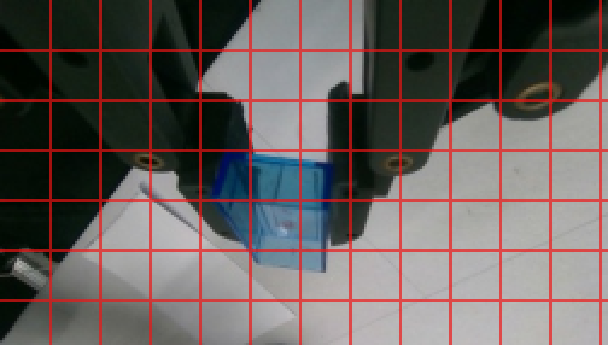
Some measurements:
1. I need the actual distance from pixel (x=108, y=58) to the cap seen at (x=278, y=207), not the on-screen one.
5.0 cm
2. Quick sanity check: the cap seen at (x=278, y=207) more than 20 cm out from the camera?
no
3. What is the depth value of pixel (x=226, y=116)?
9.5 cm
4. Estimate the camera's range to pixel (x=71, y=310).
34.6 cm
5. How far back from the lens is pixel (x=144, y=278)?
29.4 cm
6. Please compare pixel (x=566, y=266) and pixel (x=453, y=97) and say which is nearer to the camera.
pixel (x=453, y=97)
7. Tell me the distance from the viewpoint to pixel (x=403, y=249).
21.9 cm
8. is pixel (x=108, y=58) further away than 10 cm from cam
no
